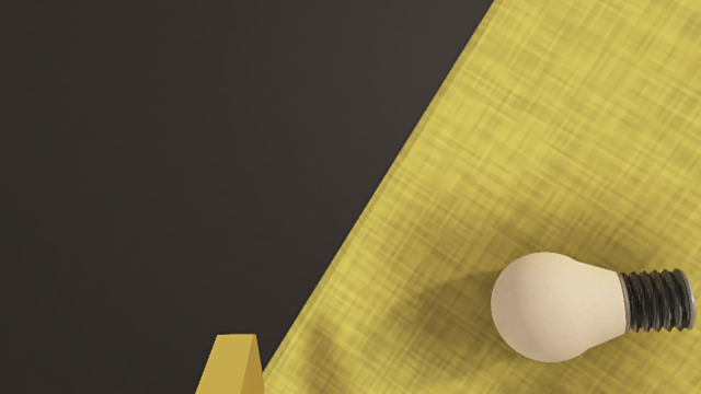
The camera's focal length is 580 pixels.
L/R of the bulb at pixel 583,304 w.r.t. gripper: right
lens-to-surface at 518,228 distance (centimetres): 12.8
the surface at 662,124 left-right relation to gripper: right
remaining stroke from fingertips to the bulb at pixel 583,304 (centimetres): 1.1
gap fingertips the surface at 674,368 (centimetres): 4.6
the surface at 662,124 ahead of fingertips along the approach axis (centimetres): 4.0
